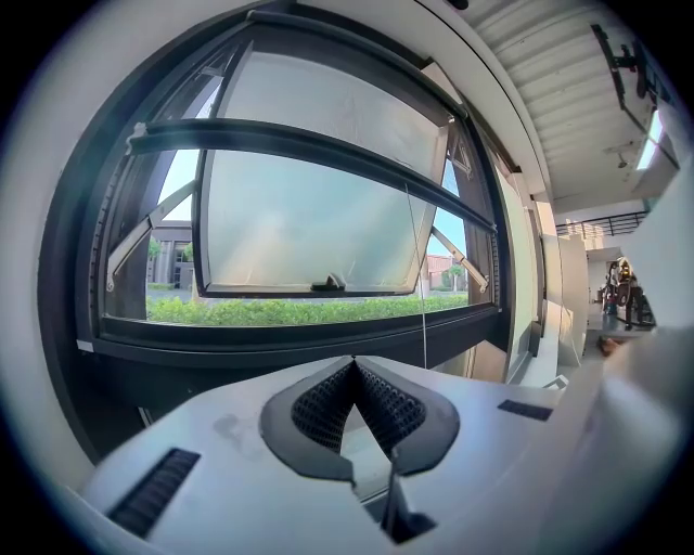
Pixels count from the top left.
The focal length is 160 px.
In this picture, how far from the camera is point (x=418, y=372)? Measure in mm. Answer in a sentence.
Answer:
The depth of point (x=418, y=372) is 76 millimeters.
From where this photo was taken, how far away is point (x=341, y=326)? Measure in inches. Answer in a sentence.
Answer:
Seen from the camera, point (x=341, y=326) lies at a depth of 7.2 inches.
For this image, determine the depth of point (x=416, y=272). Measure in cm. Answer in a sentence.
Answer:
The camera sees point (x=416, y=272) at a depth of 68.3 centimeters.
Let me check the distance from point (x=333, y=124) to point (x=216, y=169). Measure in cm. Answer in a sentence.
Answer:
A string stretched from point (x=333, y=124) to point (x=216, y=169) would measure 36.2 centimeters.
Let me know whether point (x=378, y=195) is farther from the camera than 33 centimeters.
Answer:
yes
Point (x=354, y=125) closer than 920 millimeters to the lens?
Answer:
yes
